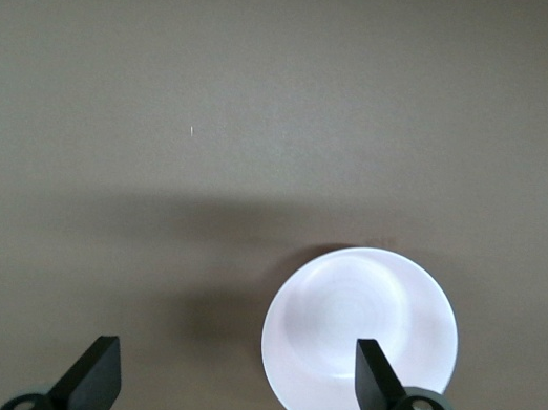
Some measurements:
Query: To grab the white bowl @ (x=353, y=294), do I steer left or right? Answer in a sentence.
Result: The white bowl @ (x=353, y=294) lies to the gripper's right.
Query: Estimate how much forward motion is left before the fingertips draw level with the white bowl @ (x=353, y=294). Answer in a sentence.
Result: Ignoring sideways offset, the white bowl @ (x=353, y=294) is ahead of the fingertips along the approach axis by 0.120 metres.
